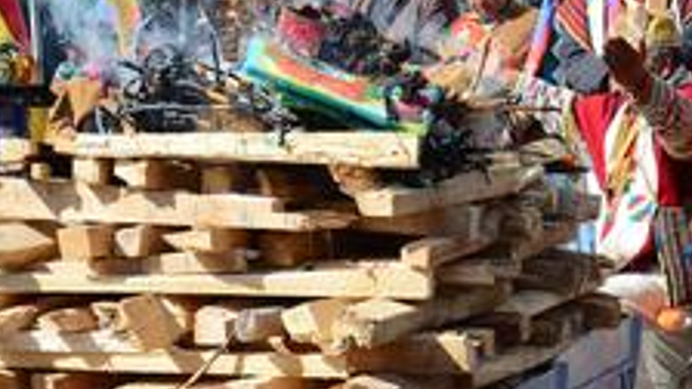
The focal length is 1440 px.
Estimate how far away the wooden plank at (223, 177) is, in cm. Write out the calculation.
Edge pixels: (199, 178), (248, 178)
Physical span ≈ 11.7 cm
Span in the image = 248 − 199 = 49 px
Depth = focal length × physical span / span in the image = 1440 × 11.7 / 49 = 343.8 cm
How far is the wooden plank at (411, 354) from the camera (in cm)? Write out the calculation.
Edge pixels: (349, 352), (494, 351)
Physical span ≈ 33.3 cm
Span in the image = √((494 − 349)² + (352 − 351)²) = 145 px
Depth = focal length × physical span / span in the image = 1440 × 33.3 / 145 = 330.7 cm
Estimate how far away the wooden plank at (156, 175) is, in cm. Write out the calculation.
Edge pixels: (113, 174), (198, 174)
Physical span ≈ 20.2 cm
Span in the image = 198 − 113 = 85 px
Depth = focal length × physical span / span in the image = 1440 × 20.2 / 85 = 342.2 cm
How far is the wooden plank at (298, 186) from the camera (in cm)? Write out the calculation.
Edge pixels: (252, 184), (333, 187)
Physical span ≈ 19.2 cm
Span in the image = √((333 − 252)² + (187 − 184)²) = 81 px
Depth = focal length × physical span / span in the image = 1440 × 19.2 / 81 = 341.3 cm
